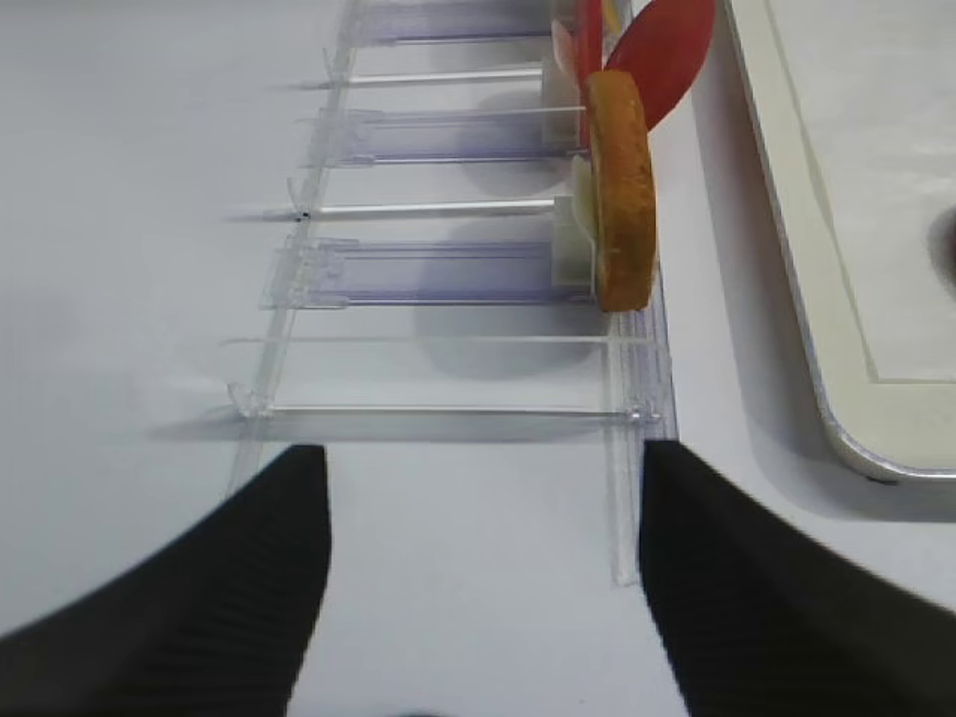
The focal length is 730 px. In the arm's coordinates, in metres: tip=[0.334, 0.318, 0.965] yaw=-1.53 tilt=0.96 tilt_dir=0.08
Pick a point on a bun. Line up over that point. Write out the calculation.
Bun: pixel (620, 188)
Where the gripper would land: (508, 675)
Offset right in the picture ≈ 0.049 m
Offset up in the picture ≈ 0.154 m
Picture right, in the arm's axes = (cos(yaw), sin(yaw)) = (cos(-1.53), sin(-1.53)) = (0.041, -0.999)
Picture up, in the arm's axes = (-sin(yaw), cos(yaw)) = (0.999, 0.041)
Move = offset right × picture right + offset up × picture up = 0.049 × (0.041, -0.999) + 0.154 × (0.999, 0.041) = (0.156, -0.043) m
New position = tip + move = (0.334, 0.318) + (0.156, -0.043) = (0.490, 0.275) m
Distance to move = √(0.156² + (-0.043)²) = 0.162 m
Already lined up (within 0.02 m)? 0.162 ≥ 0.02, so no
